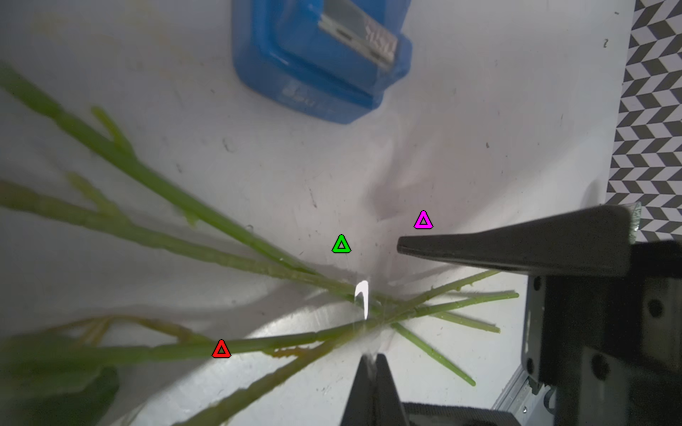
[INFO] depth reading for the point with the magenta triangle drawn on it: 161mm
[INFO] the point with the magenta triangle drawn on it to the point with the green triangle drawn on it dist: 66mm
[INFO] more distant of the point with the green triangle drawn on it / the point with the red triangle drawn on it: The point with the green triangle drawn on it
